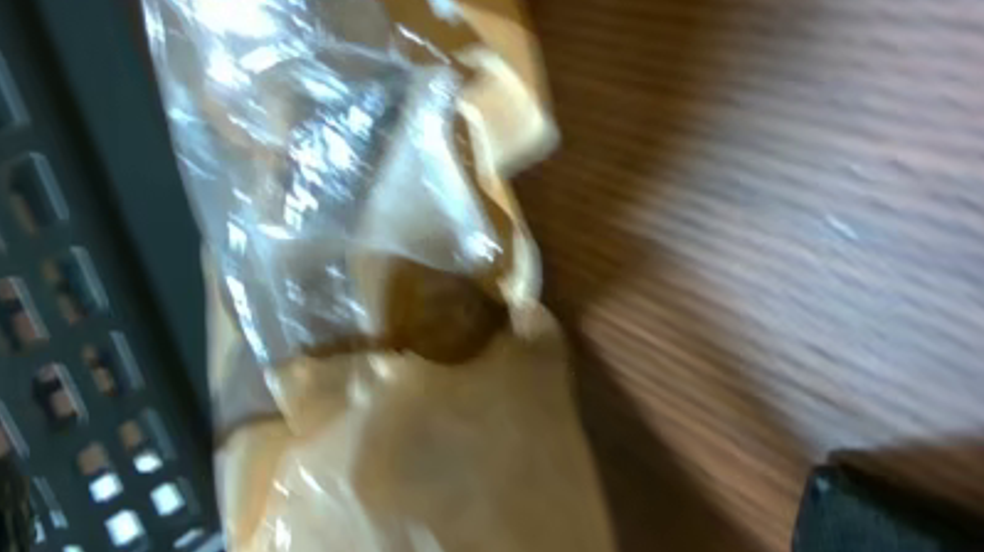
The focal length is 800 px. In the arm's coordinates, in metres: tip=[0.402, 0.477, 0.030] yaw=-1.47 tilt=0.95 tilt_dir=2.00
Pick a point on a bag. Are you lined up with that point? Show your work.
Bag: pixel (376, 259)
Going straight down, the gripper lands at: (641, 347)
Gap right in the image ≈ -0.027 m
Gap up in the image ≈ 0.012 m
Image right, in the arm's axes = (cos(yaw), sin(yaw)) = (cos(-1.47), sin(-1.47)) = (0.101, -0.995)
Image up, in the arm's axes = (-sin(yaw), cos(yaw)) = (0.995, 0.101)
Move = gap right · image right + gap up · image up = -0.027 · (0.101, -0.995) + 0.012 · (0.995, 0.101) = (0.009, 0.028) m
New position = tip + move = (0.402, 0.477) + (0.009, 0.028) = (0.411, 0.505) m
Length of the move = √(0.009² + 0.028²) = 0.029 m
Lined up (within 0.02 m)? 0.029 ≥ 0.02, so no
